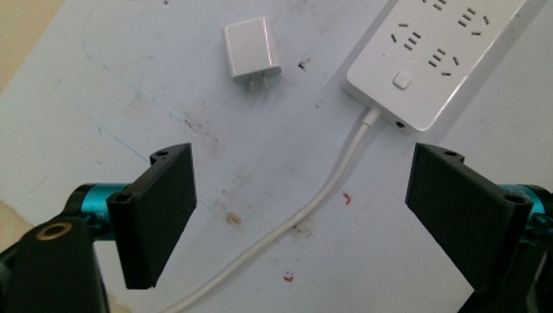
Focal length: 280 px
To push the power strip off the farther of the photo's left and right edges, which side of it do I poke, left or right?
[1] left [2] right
[2] right
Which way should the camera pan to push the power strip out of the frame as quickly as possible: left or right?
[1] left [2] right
[1] left
